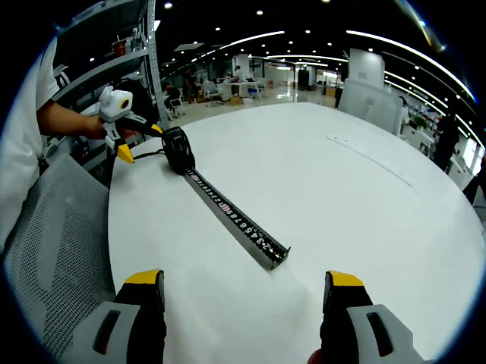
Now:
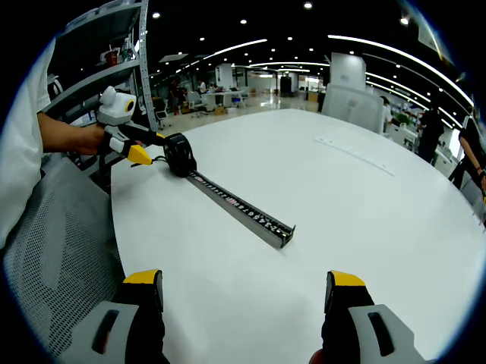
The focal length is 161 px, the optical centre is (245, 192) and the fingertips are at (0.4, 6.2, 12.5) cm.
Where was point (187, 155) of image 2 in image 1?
[185, 150]
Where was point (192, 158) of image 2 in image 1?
[190, 154]
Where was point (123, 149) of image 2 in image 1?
[114, 147]
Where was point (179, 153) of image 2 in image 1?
[175, 149]
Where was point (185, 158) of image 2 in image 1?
[182, 154]
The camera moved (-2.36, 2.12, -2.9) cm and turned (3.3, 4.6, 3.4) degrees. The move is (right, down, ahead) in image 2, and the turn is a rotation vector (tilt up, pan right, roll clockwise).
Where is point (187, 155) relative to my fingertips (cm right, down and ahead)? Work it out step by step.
Same point in image 1: (185, 150)
Lens distortion: small
With the camera's turn undone = (185, 150) rotated by (-3.3, -4.6, -3.4) degrees = (168, 163)
Disparity in x = 168 − 187 = -19 px
Pixels from centre = 168 − 245 = -77 px
Depth = (focal length × move right − pixels from centre × move ahead) ÷ disparity = (161 × (-2.36) − (-77) × (-2.9)) ÷ (-19) = (-379.96 − 223.3) ÷ (-19) = -603.26 ÷ (-19) = 31.8 cm
Right of the camera ≈ -12.0 cm
Down from the camera ≈ -7.8 cm
From the fingertips = (right, down, depth) − fingertips = (-12.0, -7.8, 31.8) − (0.4, 6.2, 12.5) = (-12.4, -14.0, 19.3) cm
Between the fingers? no
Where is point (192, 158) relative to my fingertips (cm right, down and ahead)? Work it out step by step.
Same point in image 1: (190, 154)
Lens distortion: small
With the camera's turn undone = (190, 154) rotated by (-3.3, -4.6, -3.4) degrees = (174, 166)
Disparity in x = 174 − 192 = -18 px
Pixels from centre = 174 − 245 = -71 px
Depth = (focal length × move right − pixels from centre × move ahead) ÷ disparity = (161 × (-2.36) − (-71) × (-2.9)) ÷ (-18) = (-379.96 − 205.9) ÷ (-18) = -585.86 ÷ (-18) = 32.5 cm
Right of the camera ≈ -11.3 cm
Down from the camera ≈ -7.1 cm
From the fingertips = (right, down, depth) − fingertips = (-11.3, -7.1, 32.5) − (0.4, 6.2, 12.5) = (-11.7, -13.3, 20.0) cm
Between the fingers? no
